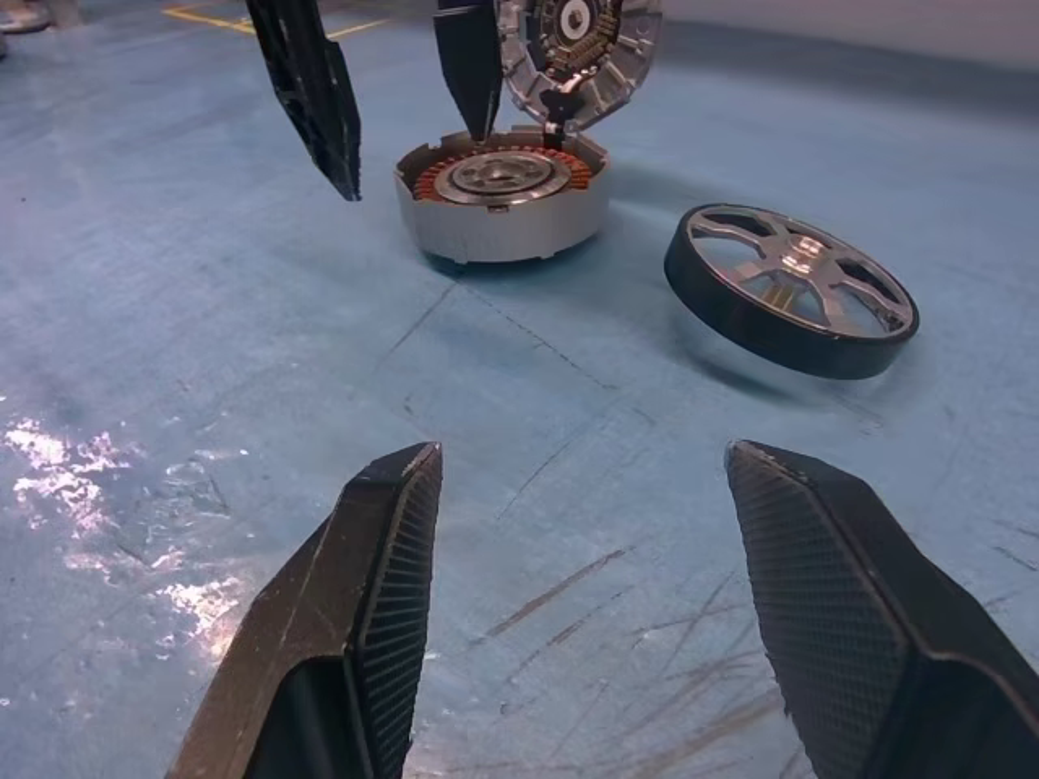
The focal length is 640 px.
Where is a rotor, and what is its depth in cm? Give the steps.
Position in the image: (791, 289)
Edges: (673, 241), (903, 342)
Apparent size = sqrt((903 - 673)^2 + (342 - 241)^2) = 251 px
True size ≈ 7.7 cm
Depth = focal length * true size / apparent size = 640 * 7.7 / 251 = 19.6 cm
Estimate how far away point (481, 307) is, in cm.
25.4
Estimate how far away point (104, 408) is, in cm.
21.8
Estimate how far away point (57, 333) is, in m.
0.255
